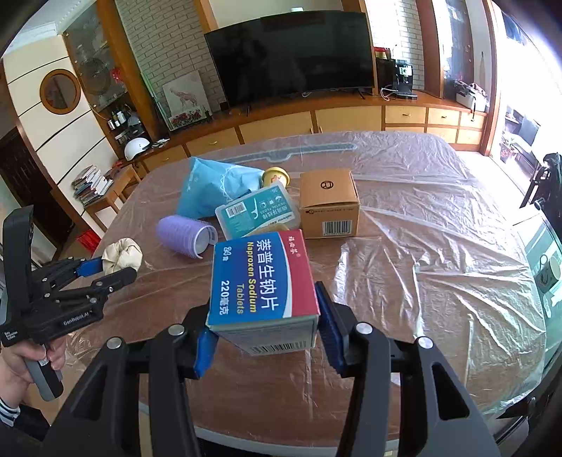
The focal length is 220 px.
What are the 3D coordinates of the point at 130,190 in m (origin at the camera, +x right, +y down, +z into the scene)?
(-1.434, -0.473, 1.837)

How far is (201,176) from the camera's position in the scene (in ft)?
0.872

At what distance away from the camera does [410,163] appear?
0.272m

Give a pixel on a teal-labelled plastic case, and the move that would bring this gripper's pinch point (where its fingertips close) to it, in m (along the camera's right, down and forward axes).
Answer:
(258, 213), offset (-0.013, -0.061, 0.091)

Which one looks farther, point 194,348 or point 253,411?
point 253,411

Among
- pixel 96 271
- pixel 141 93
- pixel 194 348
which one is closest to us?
pixel 194 348

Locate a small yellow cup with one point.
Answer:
(276, 176)

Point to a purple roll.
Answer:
(184,237)

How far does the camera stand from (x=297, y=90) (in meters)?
1.427

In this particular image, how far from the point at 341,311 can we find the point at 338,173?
0.164 metres

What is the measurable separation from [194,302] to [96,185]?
1.770 metres

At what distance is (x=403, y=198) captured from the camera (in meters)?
0.231

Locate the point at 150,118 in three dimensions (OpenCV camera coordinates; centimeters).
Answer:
(-115.3, -113.1, 161.4)

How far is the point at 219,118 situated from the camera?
161.9cm

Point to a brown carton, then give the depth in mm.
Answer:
(328, 204), 189 mm

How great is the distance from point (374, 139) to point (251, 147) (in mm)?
238

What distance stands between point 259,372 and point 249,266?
0.112 metres

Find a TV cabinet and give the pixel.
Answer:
(281,123)

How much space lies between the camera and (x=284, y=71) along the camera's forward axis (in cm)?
129.7

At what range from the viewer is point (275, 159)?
348 millimetres

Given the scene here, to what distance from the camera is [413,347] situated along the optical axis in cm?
6.3

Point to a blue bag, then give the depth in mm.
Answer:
(214, 186), 255 mm
